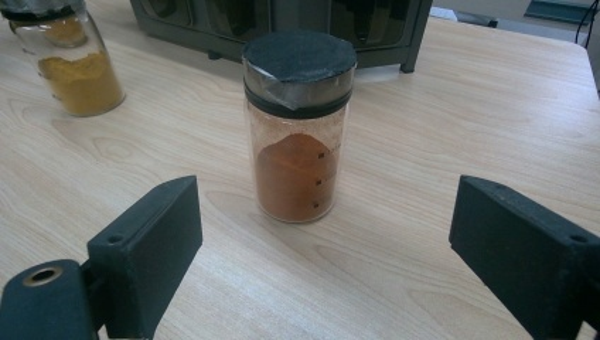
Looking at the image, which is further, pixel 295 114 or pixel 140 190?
pixel 140 190

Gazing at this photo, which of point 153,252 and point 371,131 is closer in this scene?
point 153,252

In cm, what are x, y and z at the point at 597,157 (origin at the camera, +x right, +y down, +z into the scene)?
(25.6, -1.1, 26.2)

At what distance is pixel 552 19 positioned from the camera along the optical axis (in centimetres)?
133.8

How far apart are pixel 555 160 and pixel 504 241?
24.7cm

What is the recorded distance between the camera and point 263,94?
0.15 metres

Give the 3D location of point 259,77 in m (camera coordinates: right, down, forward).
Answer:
(-0.019, -0.043, 0.144)

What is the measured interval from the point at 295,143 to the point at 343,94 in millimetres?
35

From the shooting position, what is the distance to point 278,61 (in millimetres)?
146

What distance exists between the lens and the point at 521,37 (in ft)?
1.50

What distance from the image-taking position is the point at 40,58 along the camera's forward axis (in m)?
0.25

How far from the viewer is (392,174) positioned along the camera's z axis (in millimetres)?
246

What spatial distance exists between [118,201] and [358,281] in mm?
176

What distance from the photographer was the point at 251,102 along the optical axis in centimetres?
15.8

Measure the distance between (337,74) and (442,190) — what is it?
14.6 cm

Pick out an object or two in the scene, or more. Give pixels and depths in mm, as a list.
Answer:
- black lid (299, 58): 148 mm

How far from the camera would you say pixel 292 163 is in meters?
0.17
